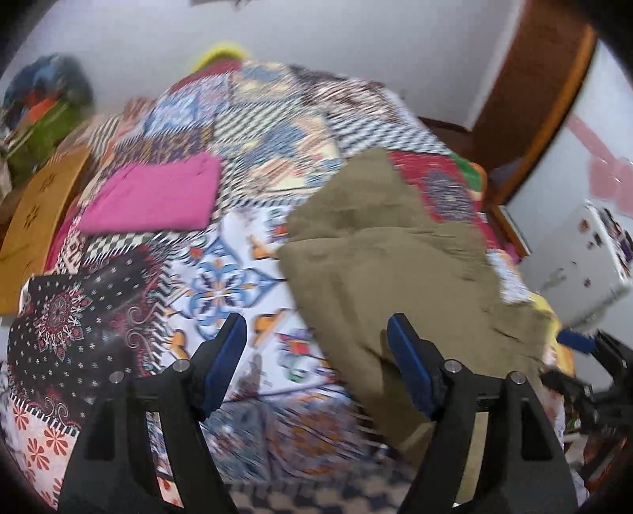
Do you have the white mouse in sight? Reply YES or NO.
NO
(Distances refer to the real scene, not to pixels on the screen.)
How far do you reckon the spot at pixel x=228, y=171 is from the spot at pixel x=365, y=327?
34.6 centimeters
